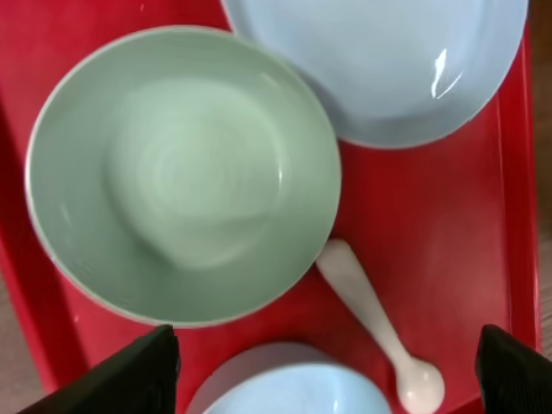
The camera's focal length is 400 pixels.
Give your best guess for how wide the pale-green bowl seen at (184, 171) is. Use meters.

0.118 meters or so.

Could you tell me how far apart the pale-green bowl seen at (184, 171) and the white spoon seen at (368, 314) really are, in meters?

About 0.135 meters, straight-line.

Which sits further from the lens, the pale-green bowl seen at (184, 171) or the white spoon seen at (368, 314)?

That would be the white spoon.

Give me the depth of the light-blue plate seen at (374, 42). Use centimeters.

Roughly 22.6 centimeters from the viewpoint.

